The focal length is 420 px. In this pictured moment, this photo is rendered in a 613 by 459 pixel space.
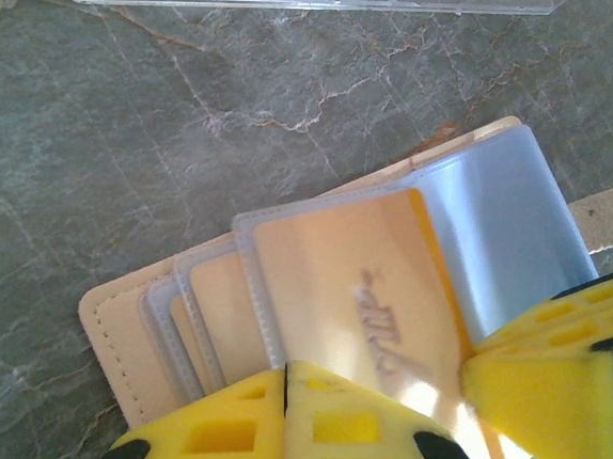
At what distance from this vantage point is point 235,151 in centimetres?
10.9

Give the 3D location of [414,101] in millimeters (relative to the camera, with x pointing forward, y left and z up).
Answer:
(144, -37, 43)

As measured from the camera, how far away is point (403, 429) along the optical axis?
64mm

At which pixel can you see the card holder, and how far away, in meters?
[109, 321], 0.088 meters

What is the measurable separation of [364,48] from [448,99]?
3.7 centimetres

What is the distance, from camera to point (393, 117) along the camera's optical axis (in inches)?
5.43

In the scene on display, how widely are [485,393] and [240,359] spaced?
0.221 feet

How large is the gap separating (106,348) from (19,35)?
0.232 ft

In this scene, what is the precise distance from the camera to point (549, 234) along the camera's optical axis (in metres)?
0.16

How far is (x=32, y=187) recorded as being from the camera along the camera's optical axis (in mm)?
85

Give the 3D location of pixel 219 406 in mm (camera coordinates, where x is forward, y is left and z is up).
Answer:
(72, 15, -31)

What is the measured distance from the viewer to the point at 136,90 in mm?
99

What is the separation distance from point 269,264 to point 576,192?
0.15m

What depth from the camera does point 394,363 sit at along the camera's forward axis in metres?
0.11

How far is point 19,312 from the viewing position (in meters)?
0.08
